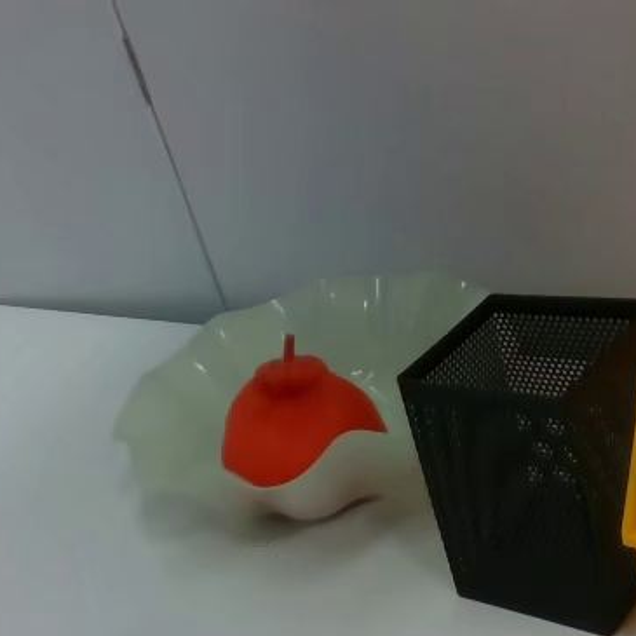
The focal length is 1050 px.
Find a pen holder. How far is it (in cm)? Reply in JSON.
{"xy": [521, 399], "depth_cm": 36.8}
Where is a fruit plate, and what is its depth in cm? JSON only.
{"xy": [375, 323], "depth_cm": 62.7}
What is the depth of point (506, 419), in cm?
37.8
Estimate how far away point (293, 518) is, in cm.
52.5
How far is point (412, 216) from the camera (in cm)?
64.8
